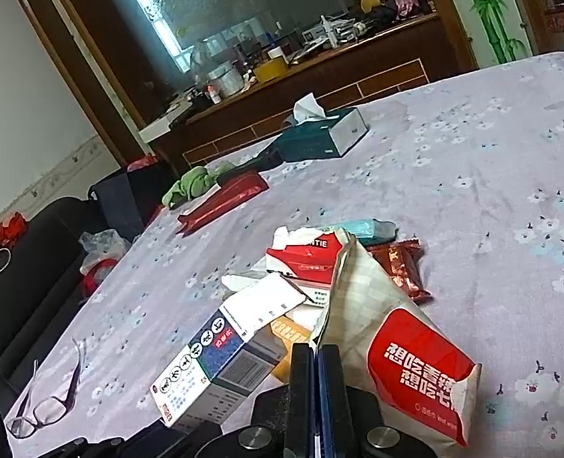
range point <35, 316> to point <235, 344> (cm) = 141
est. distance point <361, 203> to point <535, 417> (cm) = 34
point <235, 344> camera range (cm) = 21
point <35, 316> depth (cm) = 128
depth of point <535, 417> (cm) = 18
